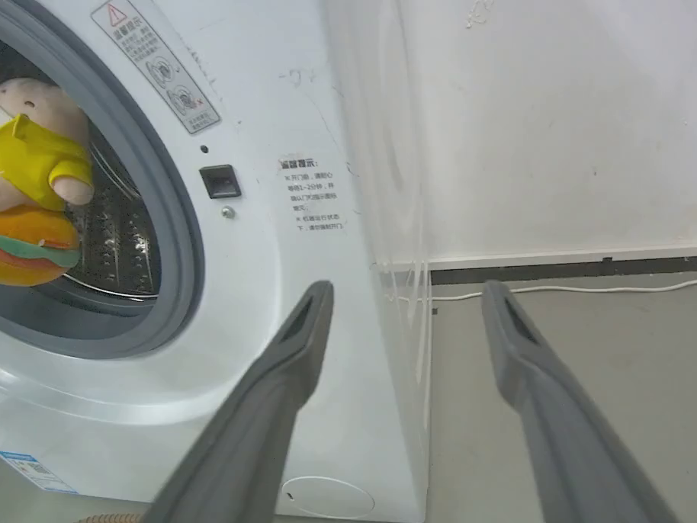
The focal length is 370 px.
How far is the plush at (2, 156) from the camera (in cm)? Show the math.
Actual size ≈ 14.9 cm
Endpoints: (2, 84), (2, 283)
Size in the image = 283 − 84 = 199 px
Distance from the camera = focal length × actual size / size in the image = 370 × 14.9 / 199 = 27.7 cm
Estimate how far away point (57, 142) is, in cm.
27.4
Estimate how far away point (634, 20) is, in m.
0.584
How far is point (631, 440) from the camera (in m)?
0.540
